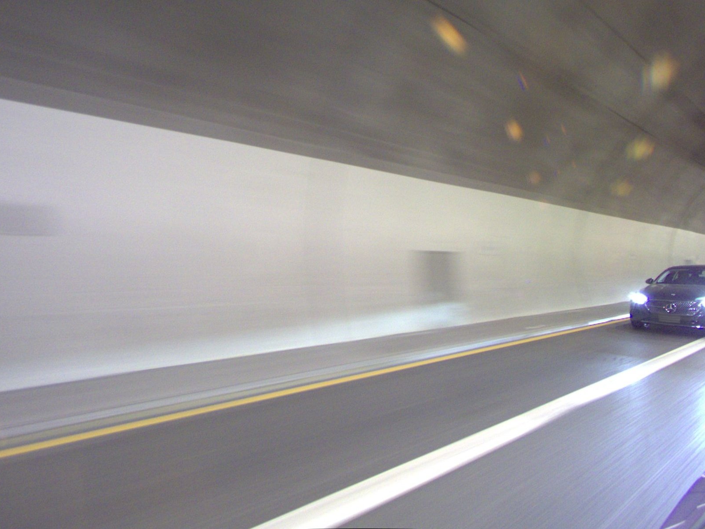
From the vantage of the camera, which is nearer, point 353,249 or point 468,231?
point 353,249

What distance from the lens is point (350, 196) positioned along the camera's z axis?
779 centimetres

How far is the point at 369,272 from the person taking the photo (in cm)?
812

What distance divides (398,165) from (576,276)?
8281mm

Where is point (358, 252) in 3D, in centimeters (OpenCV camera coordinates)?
(12, -21, 799)

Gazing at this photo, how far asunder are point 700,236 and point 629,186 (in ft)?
38.3

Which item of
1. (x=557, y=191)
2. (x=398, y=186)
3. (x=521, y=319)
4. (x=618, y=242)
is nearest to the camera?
(x=398, y=186)

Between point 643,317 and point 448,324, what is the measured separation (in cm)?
443

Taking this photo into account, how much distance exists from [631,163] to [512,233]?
601 centimetres

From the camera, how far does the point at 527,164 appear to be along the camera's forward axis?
10.8 meters

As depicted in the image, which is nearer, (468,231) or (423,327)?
(423,327)

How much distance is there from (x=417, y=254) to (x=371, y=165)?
2.13 metres

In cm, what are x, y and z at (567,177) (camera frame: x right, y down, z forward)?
(608, -236, 1212)

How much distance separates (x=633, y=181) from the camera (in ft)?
48.4

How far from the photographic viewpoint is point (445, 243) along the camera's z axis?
9.54m

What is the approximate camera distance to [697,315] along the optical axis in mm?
8753

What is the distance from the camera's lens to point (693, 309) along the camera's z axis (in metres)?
8.79

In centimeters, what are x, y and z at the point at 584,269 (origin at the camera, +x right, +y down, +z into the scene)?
(754, 16, 1394)

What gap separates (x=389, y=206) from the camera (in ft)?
27.7

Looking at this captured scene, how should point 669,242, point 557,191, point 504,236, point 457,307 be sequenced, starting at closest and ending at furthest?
1. point 457,307
2. point 504,236
3. point 557,191
4. point 669,242

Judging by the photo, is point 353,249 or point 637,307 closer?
point 353,249

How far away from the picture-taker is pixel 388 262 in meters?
8.48

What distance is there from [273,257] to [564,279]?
9.70 meters
